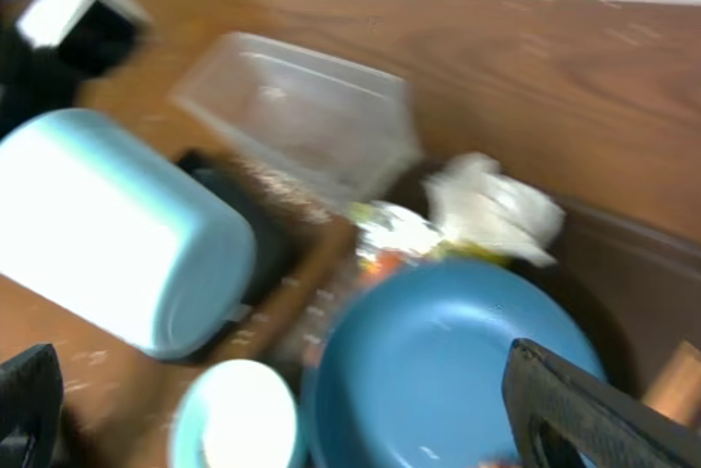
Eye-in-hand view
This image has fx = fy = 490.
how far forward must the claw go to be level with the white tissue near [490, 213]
The white tissue near [490, 213] is 12.0 in ahead.
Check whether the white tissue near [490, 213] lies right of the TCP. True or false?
True
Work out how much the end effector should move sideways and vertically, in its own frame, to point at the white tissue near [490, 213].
Move the gripper 7.0 in to the right and 4.2 in down.
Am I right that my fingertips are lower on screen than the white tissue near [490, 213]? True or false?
True.
